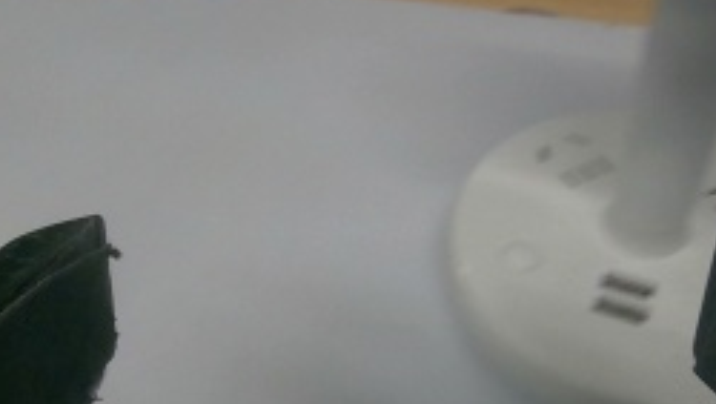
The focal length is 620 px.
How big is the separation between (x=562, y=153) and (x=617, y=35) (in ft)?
0.406

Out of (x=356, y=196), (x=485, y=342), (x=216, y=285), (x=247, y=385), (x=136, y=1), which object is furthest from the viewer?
(x=136, y=1)

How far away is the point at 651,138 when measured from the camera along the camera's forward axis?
0.516 ft

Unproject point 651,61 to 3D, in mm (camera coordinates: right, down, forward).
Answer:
(67, -32, 144)

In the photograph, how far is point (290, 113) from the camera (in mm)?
298

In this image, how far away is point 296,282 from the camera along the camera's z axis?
229 mm

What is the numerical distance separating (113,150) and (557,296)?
21.8cm

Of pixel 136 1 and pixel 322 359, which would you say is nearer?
pixel 322 359

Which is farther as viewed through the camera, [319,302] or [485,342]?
[319,302]

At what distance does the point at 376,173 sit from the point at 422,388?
0.099 m

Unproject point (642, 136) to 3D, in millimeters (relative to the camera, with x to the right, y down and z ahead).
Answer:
(72, -17, 159)

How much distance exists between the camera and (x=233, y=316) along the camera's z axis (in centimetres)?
22.2

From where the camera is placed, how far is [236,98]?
31.2 cm

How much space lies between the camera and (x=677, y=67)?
14.1 cm

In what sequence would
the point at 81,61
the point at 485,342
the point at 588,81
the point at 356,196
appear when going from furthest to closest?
1. the point at 81,61
2. the point at 588,81
3. the point at 356,196
4. the point at 485,342

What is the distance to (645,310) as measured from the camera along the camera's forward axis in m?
0.170

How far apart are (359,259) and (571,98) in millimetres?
124

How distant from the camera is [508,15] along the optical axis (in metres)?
0.329

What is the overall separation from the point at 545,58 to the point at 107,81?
231 mm

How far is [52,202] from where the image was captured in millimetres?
278

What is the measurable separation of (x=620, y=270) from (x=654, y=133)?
0.044 m

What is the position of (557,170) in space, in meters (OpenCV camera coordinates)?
(0.066, -0.010, 0.209)

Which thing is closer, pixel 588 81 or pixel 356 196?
pixel 356 196
